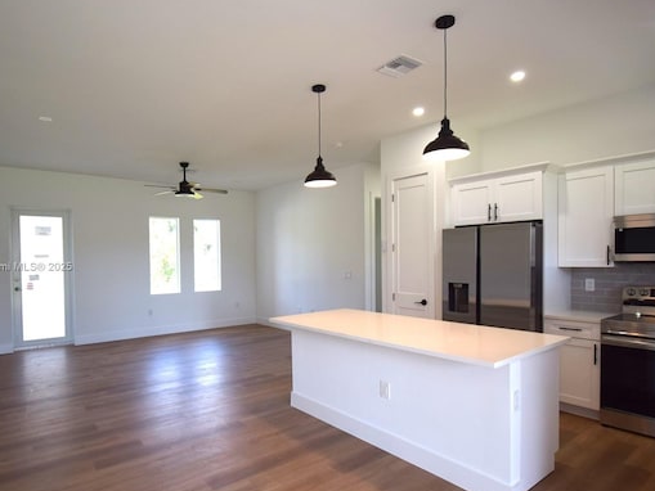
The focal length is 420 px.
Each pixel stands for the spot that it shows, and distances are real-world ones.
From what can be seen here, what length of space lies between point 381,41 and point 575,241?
2.57 m

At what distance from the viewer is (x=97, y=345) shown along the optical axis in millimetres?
6796

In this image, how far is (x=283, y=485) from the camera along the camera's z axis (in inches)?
101

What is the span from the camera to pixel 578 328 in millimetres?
3614

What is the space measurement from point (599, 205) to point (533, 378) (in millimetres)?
2084

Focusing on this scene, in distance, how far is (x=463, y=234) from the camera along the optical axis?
4303 mm

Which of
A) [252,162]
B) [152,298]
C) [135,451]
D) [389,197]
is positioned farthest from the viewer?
[152,298]

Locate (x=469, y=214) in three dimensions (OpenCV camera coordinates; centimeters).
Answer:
(148, -32, 445)

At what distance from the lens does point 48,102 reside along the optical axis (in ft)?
12.4

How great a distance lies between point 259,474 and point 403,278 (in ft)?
9.49

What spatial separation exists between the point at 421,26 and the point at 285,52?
925 millimetres

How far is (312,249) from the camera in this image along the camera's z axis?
7431 mm

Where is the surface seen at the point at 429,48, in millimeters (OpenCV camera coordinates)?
(701, -1362, 3001)

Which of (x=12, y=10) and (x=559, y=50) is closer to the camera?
(x=12, y=10)

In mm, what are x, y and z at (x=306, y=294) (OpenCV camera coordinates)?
(-379, 907, 7550)

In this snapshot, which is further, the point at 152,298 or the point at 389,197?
the point at 152,298

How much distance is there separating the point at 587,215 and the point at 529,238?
1.91 feet

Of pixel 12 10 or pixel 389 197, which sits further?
pixel 389 197

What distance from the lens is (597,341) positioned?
3.49m

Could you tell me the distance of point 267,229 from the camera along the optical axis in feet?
28.4

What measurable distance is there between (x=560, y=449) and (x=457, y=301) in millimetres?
1635

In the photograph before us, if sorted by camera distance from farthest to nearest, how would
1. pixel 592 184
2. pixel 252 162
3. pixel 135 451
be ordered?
pixel 252 162 > pixel 592 184 > pixel 135 451

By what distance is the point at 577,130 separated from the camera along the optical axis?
13.7ft
